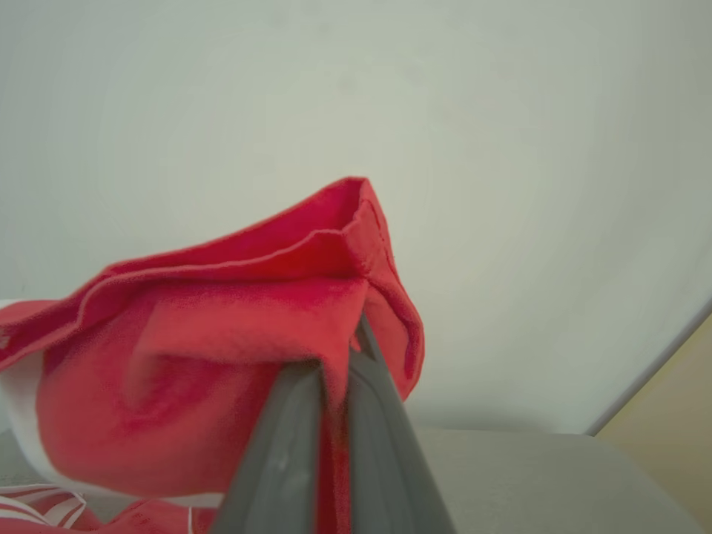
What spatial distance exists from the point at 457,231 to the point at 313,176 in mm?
204

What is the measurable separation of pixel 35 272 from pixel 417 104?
447 mm

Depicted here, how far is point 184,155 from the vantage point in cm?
36.2

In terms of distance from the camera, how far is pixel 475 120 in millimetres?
415

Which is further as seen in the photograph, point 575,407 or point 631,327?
point 575,407

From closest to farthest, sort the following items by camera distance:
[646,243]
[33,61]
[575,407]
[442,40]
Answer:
[33,61] → [442,40] → [646,243] → [575,407]

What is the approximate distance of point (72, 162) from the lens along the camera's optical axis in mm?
339

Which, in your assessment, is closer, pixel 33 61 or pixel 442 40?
pixel 33 61

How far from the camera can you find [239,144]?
370 millimetres

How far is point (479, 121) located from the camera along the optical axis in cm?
41.6

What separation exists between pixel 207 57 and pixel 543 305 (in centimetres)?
57.0

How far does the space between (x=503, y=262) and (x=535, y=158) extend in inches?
5.79

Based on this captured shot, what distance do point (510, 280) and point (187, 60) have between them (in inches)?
19.20

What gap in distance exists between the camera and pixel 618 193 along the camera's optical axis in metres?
0.512

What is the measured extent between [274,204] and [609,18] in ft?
1.384

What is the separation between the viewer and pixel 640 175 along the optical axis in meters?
0.507

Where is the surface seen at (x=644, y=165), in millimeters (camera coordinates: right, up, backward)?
(396, 139, -503)

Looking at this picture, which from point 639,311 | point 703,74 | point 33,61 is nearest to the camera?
point 33,61

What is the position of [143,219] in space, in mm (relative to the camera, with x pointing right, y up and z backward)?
(-225, 50, -379)

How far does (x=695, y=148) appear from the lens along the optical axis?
50.9cm

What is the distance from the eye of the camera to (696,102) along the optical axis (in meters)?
0.477

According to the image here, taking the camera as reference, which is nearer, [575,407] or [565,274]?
[565,274]

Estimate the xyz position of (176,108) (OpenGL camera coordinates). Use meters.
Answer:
(-0.168, 0.148, -0.343)
